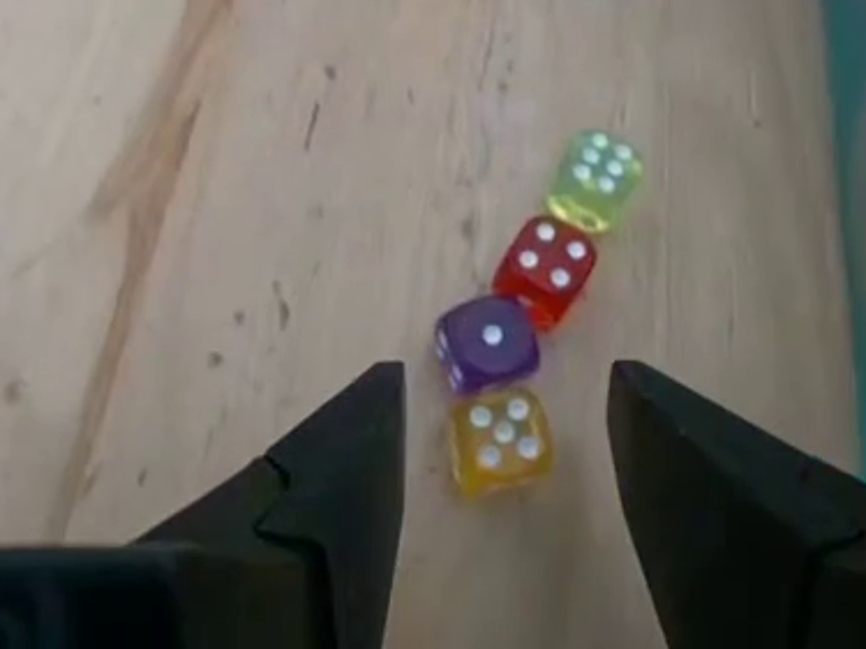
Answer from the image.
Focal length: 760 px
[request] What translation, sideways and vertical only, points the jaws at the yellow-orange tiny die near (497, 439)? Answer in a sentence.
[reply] That's 0 cm to the left and 1 cm down.
